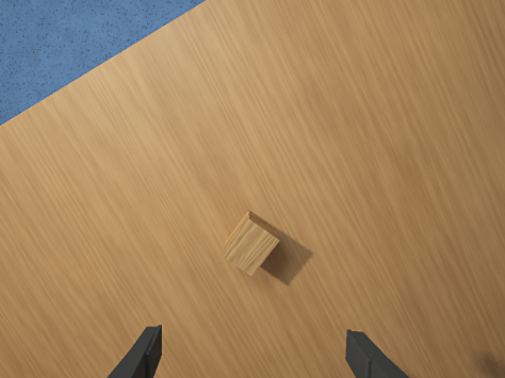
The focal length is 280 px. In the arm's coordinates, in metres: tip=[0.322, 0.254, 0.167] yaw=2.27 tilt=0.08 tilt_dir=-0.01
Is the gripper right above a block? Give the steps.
Block: at (250, 243)
Spot straight below the gripper: (251, 256)
Gap right in the image: about 0.000 m
Gap up in the image: about 0.011 m
Image right, in the arm's axes = (cos(yaw), sin(yaw)) = (cos(2.27), sin(2.27)) = (-0.644, 0.765)
Image up, in the arm's axes = (-sin(yaw), cos(yaw)) = (-0.765, -0.644)
Move = gap right * image right + gap up * image up = 0.000 * (-0.644, 0.765) + 0.011 * (-0.765, -0.644) = (-0.008, -0.007) m
New position = tip + move = (0.322, 0.254) + (-0.008, -0.007) = (0.314, 0.247) m
Length of the move = sqrt((-0.008)^2 + (-0.007)^2) = 0.011 m
Lined up (within 0.02 m)? 0.011 < 0.02, so yes
